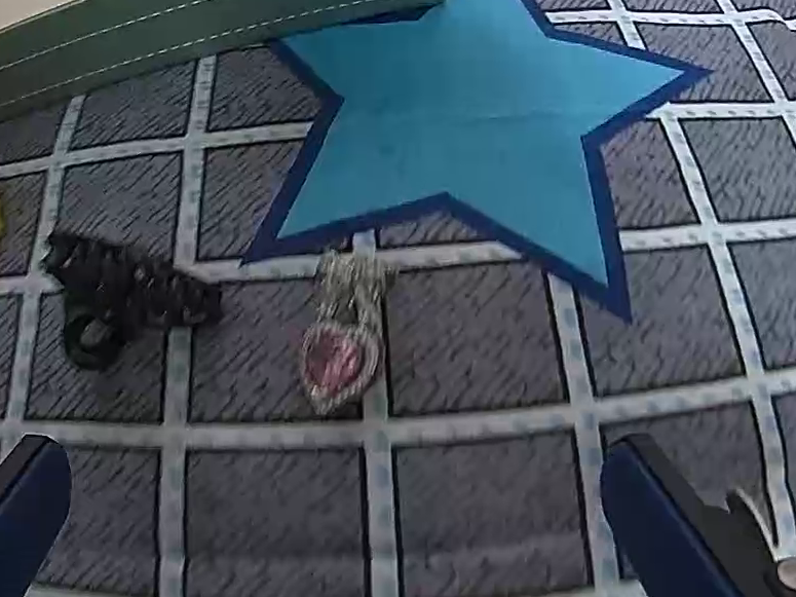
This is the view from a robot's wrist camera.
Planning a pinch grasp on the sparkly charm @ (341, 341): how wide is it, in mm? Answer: Approximately 15 mm.
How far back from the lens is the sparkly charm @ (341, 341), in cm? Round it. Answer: Somewhere near 13 cm.
